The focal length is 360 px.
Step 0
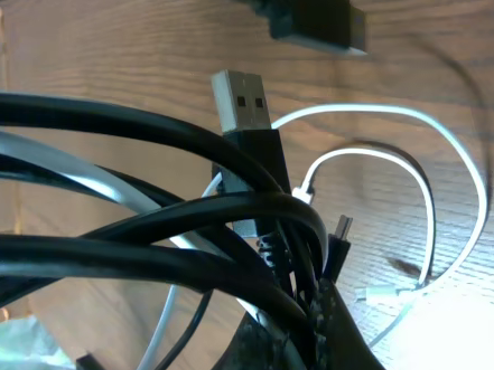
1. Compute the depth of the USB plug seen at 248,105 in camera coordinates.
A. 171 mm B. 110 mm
B. 110 mm
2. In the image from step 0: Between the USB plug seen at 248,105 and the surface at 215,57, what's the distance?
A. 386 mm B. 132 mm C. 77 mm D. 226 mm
D. 226 mm
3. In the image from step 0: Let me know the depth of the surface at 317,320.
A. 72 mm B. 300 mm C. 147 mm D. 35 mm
A. 72 mm
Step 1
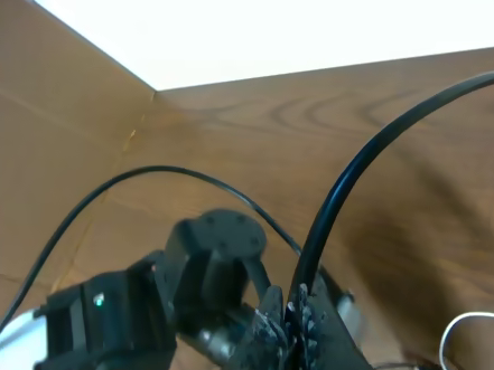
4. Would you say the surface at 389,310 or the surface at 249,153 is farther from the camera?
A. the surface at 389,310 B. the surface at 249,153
B. the surface at 249,153
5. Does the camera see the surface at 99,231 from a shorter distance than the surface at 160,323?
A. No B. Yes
A. No
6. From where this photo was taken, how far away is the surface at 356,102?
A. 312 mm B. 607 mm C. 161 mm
B. 607 mm
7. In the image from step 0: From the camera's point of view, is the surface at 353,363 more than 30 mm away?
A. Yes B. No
A. Yes
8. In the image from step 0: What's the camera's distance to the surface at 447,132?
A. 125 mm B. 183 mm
B. 183 mm
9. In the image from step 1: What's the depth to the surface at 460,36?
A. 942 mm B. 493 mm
B. 493 mm
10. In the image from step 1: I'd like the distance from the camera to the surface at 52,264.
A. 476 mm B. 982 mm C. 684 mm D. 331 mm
B. 982 mm
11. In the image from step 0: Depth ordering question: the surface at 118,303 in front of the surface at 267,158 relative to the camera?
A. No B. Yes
A. No
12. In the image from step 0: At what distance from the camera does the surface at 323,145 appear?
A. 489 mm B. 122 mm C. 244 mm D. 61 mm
C. 244 mm
